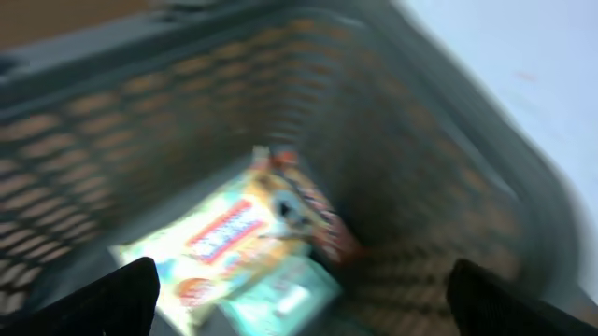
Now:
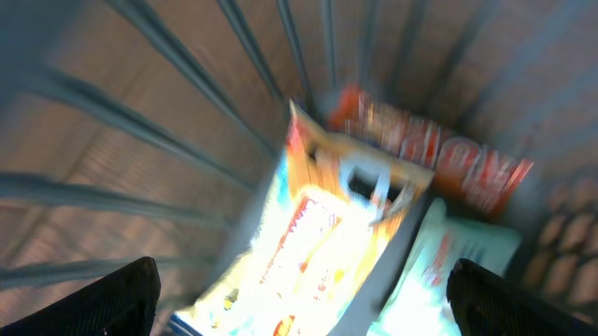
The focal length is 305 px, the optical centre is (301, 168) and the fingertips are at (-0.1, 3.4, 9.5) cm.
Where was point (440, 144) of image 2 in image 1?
[327, 212]
